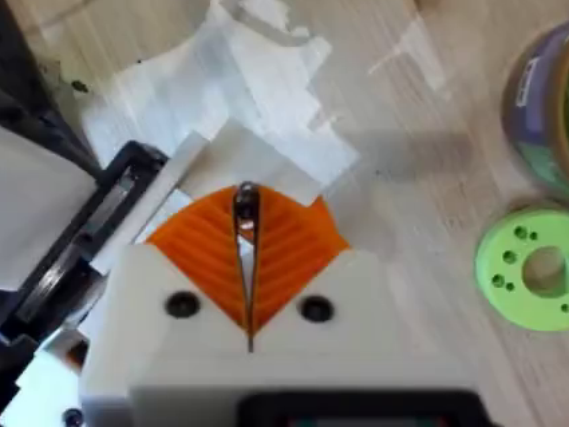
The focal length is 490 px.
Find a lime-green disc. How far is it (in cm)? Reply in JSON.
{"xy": [548, 311], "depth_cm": 35.1}
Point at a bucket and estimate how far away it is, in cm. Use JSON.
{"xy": [533, 106], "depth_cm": 29.7}
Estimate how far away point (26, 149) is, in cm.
16.9
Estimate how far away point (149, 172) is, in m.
0.20
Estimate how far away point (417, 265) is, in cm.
37.9
